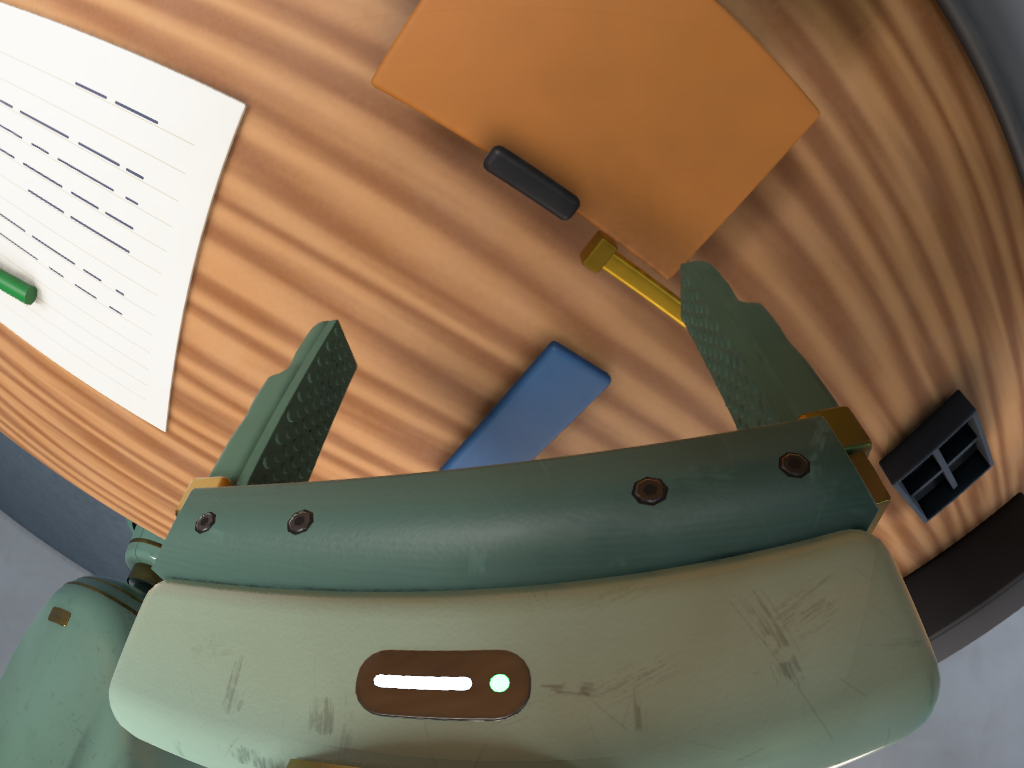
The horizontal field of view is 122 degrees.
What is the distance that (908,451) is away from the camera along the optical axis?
0.277 metres

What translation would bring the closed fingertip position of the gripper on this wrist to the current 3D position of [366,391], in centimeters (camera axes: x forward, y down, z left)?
(11.0, 2.6, 8.0)

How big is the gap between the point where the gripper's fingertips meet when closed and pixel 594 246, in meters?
0.037

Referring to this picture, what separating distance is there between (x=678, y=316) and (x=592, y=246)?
42 millimetres

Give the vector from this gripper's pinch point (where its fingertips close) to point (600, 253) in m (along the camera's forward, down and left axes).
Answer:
(0.001, -0.021, -0.031)

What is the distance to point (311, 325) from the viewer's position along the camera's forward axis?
0.770ft

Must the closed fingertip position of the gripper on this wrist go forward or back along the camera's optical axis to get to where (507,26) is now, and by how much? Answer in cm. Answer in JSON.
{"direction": "back", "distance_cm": 3.0}

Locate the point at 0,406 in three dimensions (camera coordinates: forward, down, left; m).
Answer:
(0.281, 0.022, 0.508)

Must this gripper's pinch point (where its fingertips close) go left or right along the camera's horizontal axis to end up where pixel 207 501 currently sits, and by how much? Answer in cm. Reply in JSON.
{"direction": "left", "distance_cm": 5.3}

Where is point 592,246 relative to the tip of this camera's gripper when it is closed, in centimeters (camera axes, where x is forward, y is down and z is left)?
(0.2, -2.4, -2.8)

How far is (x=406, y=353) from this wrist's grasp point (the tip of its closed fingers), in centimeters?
10.8

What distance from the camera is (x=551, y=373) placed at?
24.2 centimetres

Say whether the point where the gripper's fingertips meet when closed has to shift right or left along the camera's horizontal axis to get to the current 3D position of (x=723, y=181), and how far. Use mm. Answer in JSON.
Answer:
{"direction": "right", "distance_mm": 77}

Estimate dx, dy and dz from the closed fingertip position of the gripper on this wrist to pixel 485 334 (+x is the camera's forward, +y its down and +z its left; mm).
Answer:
(87, -3, 12)

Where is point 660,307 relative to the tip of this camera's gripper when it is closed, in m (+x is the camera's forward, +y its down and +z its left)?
(0.014, -0.006, -0.055)

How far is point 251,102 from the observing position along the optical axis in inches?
6.45

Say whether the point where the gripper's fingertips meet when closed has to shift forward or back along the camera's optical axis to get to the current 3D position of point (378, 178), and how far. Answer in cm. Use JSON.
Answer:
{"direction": "forward", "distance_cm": 3.8}

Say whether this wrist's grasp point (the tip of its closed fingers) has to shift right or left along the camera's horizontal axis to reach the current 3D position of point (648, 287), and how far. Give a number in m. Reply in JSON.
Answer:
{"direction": "right", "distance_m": 0.049}
